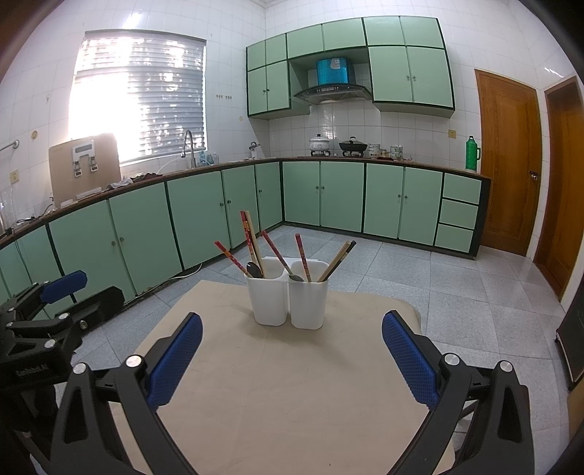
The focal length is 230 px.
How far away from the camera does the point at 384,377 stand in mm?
298

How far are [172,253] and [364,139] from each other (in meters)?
2.261

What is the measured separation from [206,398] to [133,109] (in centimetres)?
212.3

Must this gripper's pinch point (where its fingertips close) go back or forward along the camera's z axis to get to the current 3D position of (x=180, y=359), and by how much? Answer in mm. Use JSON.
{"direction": "back", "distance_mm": 46}

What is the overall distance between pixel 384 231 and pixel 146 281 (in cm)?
205.0

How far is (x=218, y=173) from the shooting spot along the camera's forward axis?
1.628 meters

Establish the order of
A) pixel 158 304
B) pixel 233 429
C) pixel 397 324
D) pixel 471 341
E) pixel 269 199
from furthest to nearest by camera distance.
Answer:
1. pixel 269 199
2. pixel 158 304
3. pixel 471 341
4. pixel 233 429
5. pixel 397 324

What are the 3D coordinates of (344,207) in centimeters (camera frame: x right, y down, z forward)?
(51.5, -41.2, 216.1)

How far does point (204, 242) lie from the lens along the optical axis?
5.482ft

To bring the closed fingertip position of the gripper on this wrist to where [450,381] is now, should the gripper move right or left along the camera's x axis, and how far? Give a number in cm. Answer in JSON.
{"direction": "right", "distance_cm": 5.5}

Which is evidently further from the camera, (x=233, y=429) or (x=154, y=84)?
(x=154, y=84)

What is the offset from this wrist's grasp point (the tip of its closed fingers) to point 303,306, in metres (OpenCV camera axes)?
(0.019, 0.065, 0.262)

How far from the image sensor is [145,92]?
1293 millimetres

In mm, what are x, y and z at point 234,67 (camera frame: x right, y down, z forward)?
(-700, -2187, 1988)

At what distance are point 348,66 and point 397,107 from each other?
0.737m

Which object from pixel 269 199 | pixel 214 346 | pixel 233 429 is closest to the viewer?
pixel 233 429

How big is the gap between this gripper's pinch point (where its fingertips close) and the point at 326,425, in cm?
23.5

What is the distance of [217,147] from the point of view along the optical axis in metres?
2.183

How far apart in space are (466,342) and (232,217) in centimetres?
191.2

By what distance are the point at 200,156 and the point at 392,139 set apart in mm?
2055

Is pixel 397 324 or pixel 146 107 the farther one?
pixel 146 107

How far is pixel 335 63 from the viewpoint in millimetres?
1761

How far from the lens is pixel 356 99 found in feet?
6.765

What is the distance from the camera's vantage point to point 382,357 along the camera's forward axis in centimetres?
33.8

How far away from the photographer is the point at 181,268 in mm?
1536

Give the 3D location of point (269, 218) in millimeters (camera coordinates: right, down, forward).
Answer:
(-240, -323, 2375)
